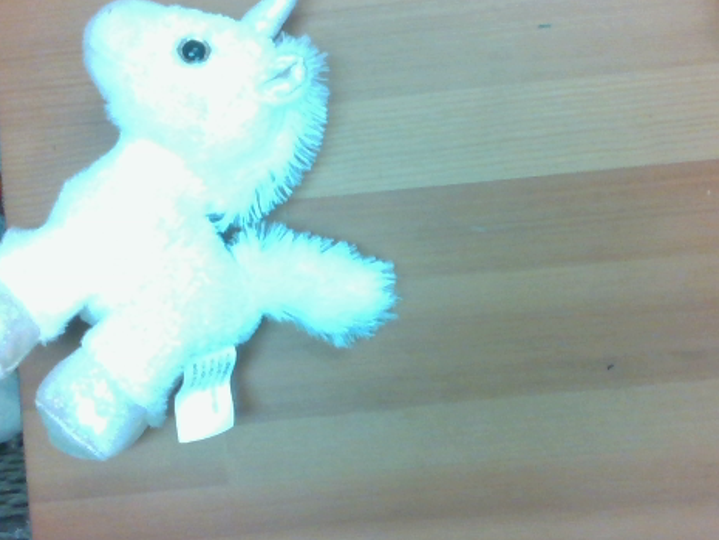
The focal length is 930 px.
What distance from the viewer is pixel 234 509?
433mm

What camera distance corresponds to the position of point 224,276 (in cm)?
40.9

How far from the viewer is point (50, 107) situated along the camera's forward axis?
0.444 m

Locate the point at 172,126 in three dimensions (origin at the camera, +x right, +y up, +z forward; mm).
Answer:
(-79, 60, 393)

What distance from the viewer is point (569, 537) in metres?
0.429

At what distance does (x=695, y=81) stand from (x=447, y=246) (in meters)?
0.139

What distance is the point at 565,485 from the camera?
1.411ft

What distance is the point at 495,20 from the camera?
0.440 meters

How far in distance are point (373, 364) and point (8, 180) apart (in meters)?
0.192

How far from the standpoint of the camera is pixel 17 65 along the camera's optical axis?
0.445 metres

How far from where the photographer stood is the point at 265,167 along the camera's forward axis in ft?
1.361

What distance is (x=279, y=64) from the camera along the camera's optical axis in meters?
0.399

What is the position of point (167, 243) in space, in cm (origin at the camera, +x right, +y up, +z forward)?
(-8.2, 1.1, 40.0)

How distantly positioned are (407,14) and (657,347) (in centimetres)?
19.4

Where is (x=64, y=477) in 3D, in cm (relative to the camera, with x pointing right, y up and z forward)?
(-13.5, -9.5, 43.6)

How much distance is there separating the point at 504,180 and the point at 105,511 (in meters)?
0.238

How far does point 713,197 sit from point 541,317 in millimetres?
97

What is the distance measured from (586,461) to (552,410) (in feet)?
0.089
